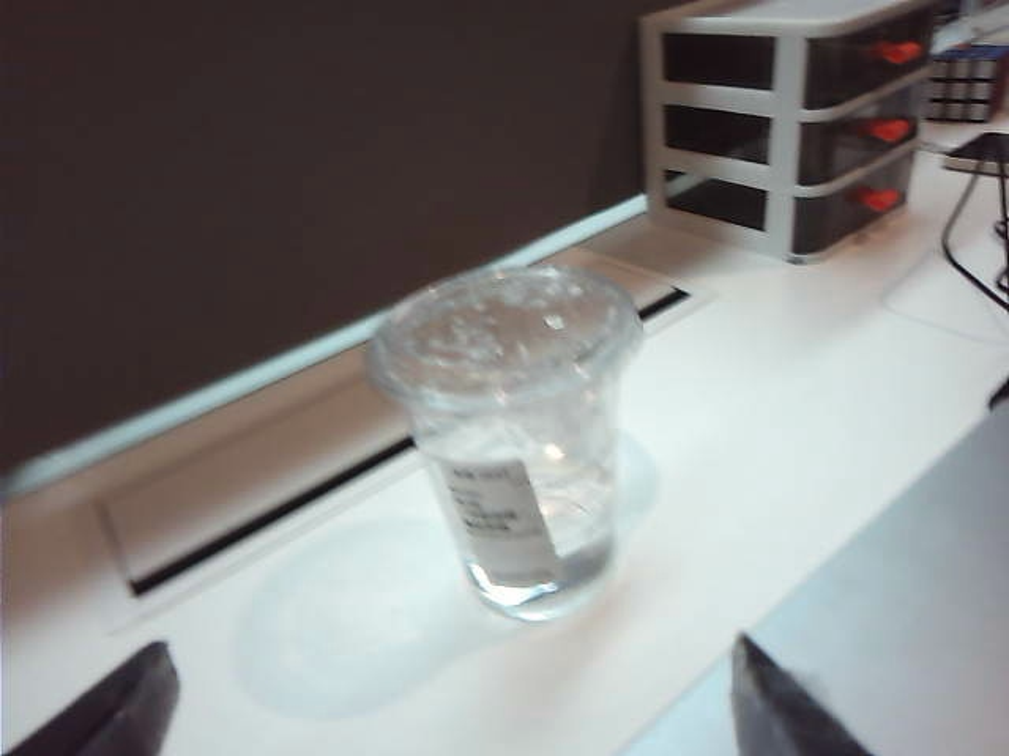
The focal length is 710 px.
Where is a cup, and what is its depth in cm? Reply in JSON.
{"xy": [502, 361], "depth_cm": 22.8}
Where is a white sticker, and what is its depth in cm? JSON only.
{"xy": [492, 495], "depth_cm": 24.2}
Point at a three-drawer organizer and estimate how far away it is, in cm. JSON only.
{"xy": [782, 103], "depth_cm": 46.1}
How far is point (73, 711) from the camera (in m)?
0.079
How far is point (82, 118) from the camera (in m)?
0.354
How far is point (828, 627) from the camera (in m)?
0.242
